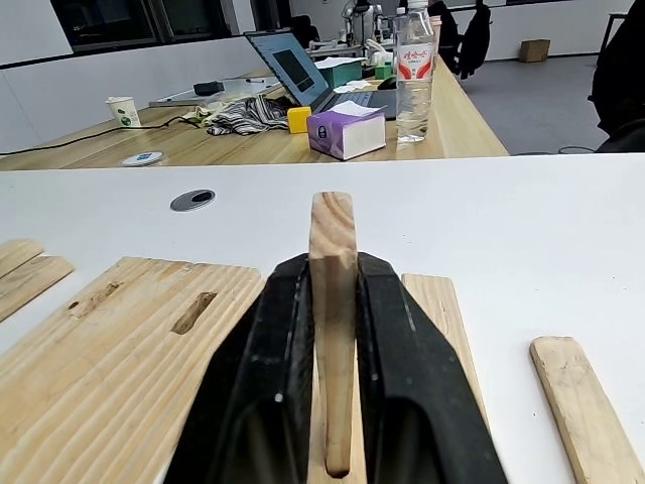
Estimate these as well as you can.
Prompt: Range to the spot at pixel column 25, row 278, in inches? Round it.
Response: 11 inches.

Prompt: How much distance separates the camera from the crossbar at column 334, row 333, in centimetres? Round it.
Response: 9 centimetres.

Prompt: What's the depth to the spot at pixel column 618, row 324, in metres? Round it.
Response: 0.19 metres.

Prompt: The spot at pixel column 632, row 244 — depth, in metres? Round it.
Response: 0.24 metres.

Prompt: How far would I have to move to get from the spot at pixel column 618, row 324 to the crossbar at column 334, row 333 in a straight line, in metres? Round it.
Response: 0.20 metres.

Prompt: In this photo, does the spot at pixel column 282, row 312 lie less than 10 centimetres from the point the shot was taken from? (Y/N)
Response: Y.

